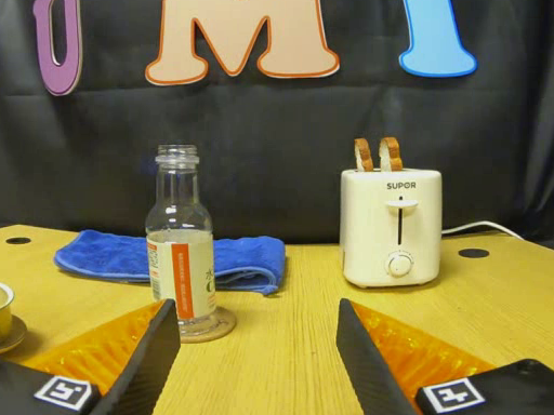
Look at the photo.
* **the spot at (226, 210) vs the spot at (176, 241) farther:** the spot at (226, 210)
* **far object the spot at (510, 66) vs the spot at (31, 209):** the spot at (31, 209)
* **the spot at (393, 51) distance from viewpoint:** 536 mm
* **the spot at (552, 225) range from camera:** 575 mm
* **estimated depth of the spot at (381, 292):** 398 mm
* **spatial distance the spot at (176, 241) to the spot at (31, 209):** 624 mm
